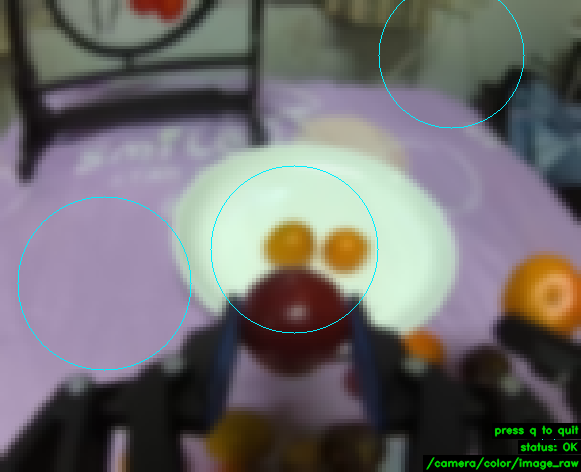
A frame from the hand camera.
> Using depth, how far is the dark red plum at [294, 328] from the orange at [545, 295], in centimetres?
10.2 cm
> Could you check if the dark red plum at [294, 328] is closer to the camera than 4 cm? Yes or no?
no
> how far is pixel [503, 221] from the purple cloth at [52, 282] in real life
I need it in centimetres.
49.8 cm
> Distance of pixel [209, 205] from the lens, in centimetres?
31.1 cm
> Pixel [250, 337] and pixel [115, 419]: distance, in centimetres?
4.9 cm
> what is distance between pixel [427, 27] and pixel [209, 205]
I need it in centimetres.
91.9 cm
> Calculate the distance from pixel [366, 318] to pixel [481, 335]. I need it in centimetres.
21.6 cm
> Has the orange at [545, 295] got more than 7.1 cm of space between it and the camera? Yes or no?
yes
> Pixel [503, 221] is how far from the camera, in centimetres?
34.5 cm
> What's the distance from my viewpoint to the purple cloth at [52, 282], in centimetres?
24.2 cm
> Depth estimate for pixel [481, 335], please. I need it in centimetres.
24.8 cm
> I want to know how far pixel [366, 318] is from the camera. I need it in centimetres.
10.2 cm
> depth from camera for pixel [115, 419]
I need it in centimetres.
6.5 cm
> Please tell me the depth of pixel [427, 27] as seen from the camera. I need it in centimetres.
79.1 cm
